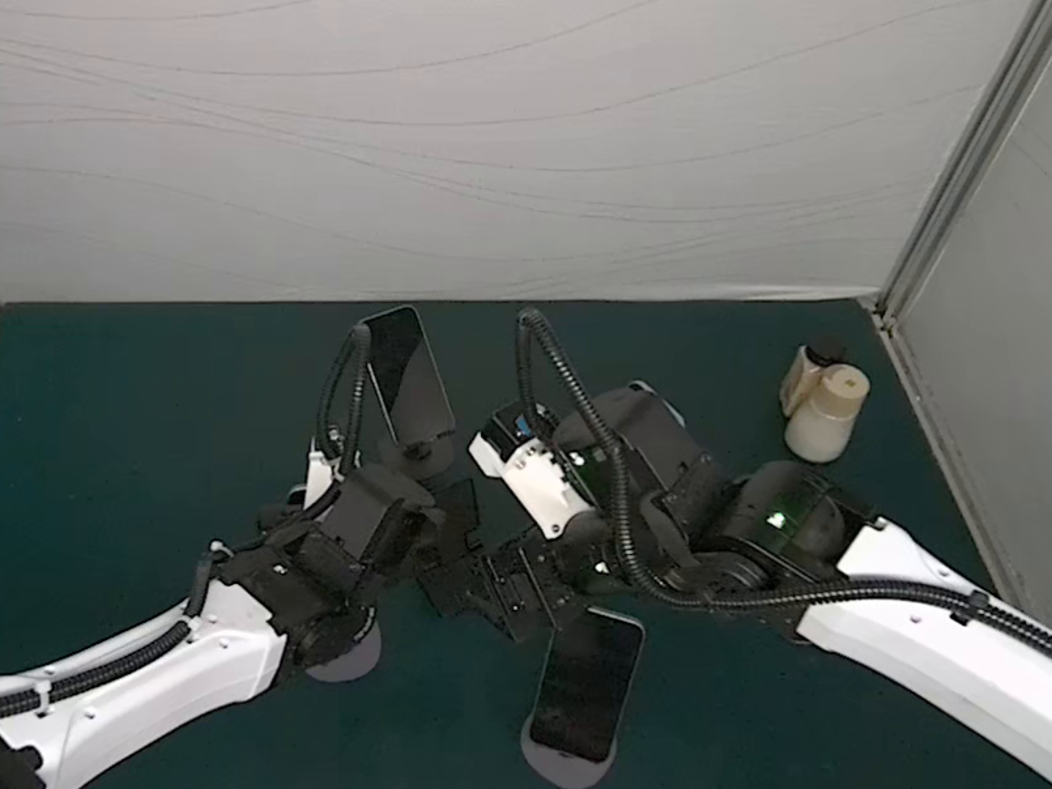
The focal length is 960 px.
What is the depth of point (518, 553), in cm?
63.0
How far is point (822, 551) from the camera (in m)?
0.500
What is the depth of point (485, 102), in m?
1.049
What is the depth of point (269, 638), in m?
0.575
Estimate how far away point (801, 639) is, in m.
0.506
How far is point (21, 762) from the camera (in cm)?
43.8
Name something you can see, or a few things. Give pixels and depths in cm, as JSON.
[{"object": "black phone", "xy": [396, 344], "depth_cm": 102.2}, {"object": "black phone", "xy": [605, 651], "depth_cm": 74.5}, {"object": "white salt shaker beige cap", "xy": [821, 431], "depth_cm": 106.3}, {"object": "black round stand back", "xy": [408, 460], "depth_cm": 109.3}, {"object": "grey round stand front", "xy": [576, 772], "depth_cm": 85.4}]
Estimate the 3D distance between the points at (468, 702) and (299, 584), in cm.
36.0
